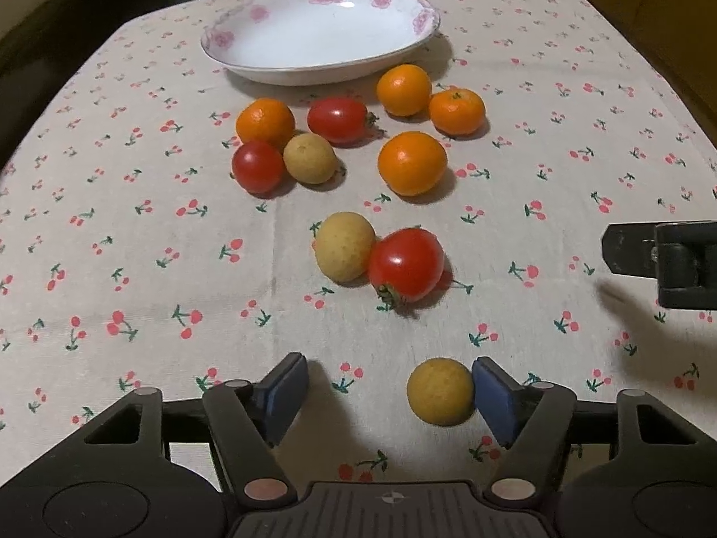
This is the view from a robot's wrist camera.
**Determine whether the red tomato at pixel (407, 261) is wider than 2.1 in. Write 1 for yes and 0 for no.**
0

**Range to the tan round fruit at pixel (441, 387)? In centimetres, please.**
It's about 14.7 cm away.

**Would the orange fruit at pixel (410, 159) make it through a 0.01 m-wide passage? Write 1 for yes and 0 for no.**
0

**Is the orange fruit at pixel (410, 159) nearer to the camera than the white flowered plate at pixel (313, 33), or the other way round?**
The orange fruit is nearer the lens.

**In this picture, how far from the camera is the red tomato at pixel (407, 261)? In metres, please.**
Approximately 0.168 m.

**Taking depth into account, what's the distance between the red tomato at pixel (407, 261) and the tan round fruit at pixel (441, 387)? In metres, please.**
roughly 0.052 m

